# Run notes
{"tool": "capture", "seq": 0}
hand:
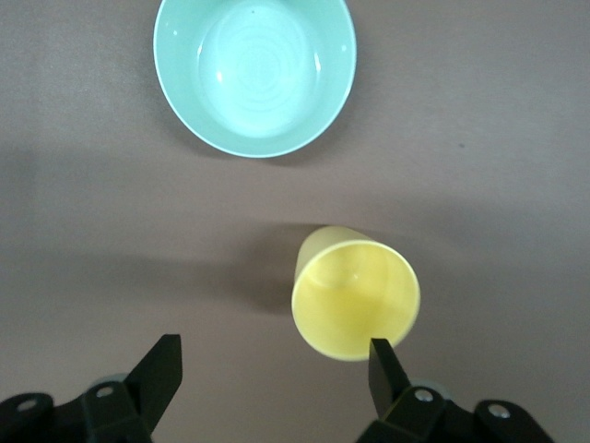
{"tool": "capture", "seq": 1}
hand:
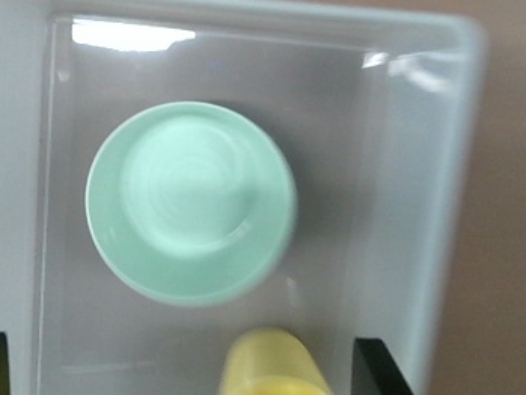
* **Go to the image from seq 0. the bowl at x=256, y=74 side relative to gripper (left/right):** Left.
